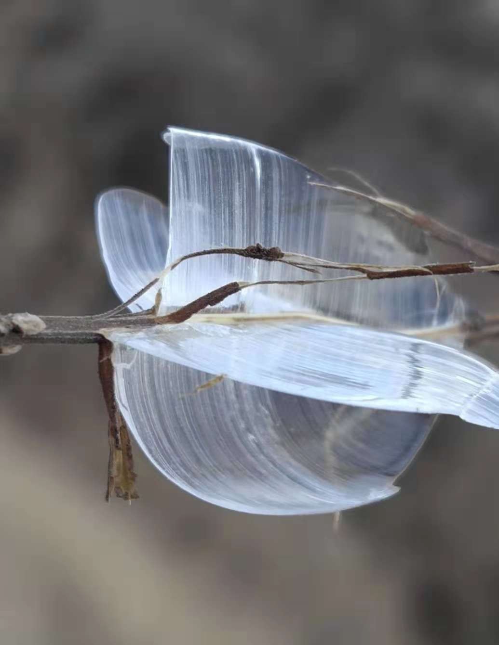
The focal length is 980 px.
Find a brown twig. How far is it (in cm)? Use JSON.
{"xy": [116, 432], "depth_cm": 12.9}
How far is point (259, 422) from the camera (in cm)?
14.2
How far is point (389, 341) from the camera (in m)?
0.14
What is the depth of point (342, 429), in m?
0.15
